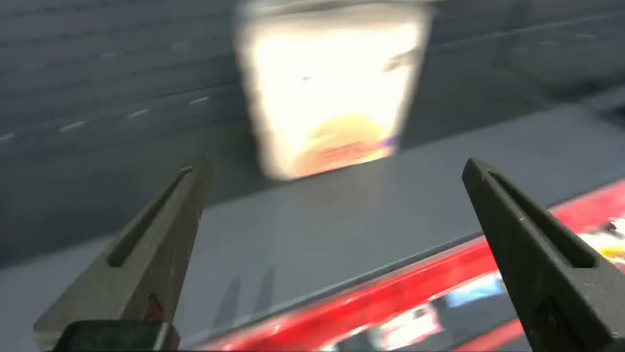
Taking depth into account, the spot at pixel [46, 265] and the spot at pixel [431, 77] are fifty-nine centimetres apart.
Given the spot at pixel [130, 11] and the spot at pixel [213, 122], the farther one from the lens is the spot at pixel [213, 122].
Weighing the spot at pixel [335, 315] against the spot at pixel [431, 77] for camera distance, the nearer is the spot at pixel [335, 315].
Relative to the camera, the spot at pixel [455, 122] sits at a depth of forty-seven centimetres.
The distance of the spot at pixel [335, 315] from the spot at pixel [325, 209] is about twelve centimetres.
